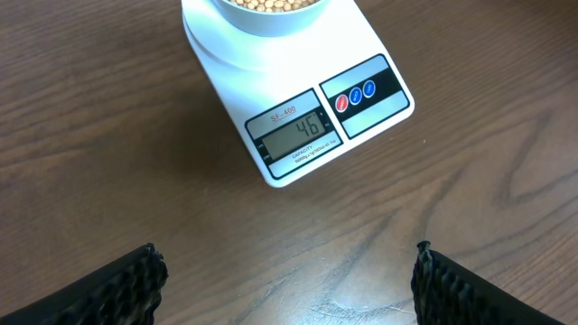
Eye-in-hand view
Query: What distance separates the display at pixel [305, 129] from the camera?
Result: 24.9 cm
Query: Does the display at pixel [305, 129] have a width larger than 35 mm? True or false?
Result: false
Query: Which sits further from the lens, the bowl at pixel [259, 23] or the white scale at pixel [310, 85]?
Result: the white scale
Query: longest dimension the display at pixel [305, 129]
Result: 5.1 cm
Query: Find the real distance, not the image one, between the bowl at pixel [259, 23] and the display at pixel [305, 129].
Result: 8.9 cm
